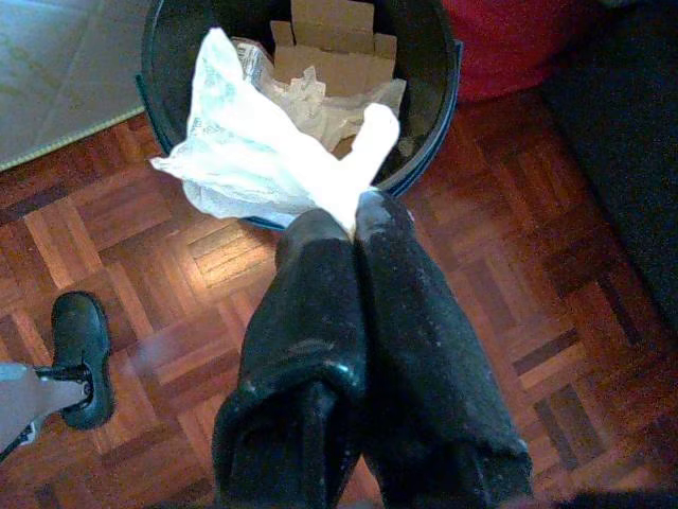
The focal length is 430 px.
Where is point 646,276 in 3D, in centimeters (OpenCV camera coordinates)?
(50.0, 4.0, 68.5)

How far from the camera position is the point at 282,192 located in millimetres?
96

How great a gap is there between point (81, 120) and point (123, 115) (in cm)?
5.7

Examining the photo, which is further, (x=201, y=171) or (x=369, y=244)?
(x=201, y=171)

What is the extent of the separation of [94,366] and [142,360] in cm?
6.2

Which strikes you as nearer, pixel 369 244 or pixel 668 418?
pixel 369 244

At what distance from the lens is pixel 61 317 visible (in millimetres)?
612

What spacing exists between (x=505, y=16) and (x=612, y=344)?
1.777ft

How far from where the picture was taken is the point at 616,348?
0.705m

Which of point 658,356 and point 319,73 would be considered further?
point 658,356

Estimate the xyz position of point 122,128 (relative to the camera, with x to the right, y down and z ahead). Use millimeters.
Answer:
(-326, -186, 645)

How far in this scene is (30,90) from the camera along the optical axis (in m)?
0.507

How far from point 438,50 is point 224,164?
384 mm

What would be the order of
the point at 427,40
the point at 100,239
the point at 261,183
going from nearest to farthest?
the point at 261,183 < the point at 427,40 < the point at 100,239

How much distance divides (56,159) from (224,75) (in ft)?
2.224

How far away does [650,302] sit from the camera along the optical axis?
0.712 m

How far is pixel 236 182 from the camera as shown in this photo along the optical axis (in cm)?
10.1

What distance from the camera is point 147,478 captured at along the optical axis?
0.628m

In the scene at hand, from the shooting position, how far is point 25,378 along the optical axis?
437 mm

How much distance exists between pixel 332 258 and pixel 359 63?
495mm

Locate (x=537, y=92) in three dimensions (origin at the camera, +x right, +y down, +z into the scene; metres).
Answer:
(0.335, -0.265, 0.708)

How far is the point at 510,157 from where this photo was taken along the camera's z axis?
0.702 m

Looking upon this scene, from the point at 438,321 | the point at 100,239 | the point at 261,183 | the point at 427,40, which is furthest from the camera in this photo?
the point at 100,239
